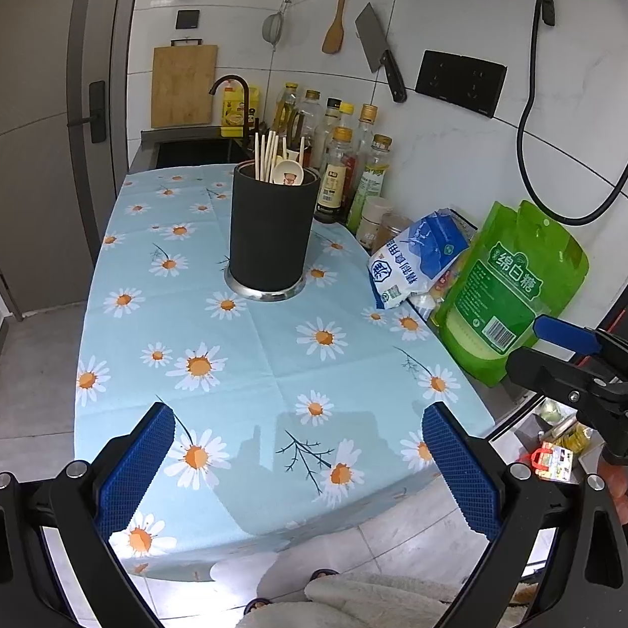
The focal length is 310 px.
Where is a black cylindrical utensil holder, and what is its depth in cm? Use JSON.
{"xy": [273, 216], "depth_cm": 34.2}
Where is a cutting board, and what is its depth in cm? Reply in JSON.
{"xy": [183, 71], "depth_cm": 86.2}
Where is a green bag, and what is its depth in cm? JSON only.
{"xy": [524, 271], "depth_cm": 29.7}
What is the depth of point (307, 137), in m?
0.68
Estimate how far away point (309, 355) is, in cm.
36.3
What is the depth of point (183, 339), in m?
0.35
